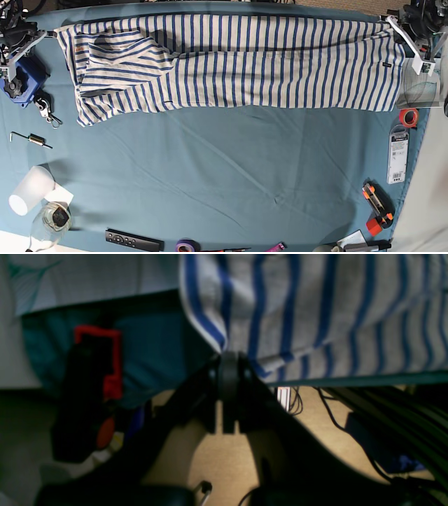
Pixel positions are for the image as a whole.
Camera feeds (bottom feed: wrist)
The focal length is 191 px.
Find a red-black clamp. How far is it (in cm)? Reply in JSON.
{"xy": [94, 386], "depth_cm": 13.2}
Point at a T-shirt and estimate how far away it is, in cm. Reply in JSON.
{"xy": [315, 307], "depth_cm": 13.3}
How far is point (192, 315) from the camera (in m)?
0.13
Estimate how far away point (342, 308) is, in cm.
13.1
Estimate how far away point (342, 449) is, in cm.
115.8
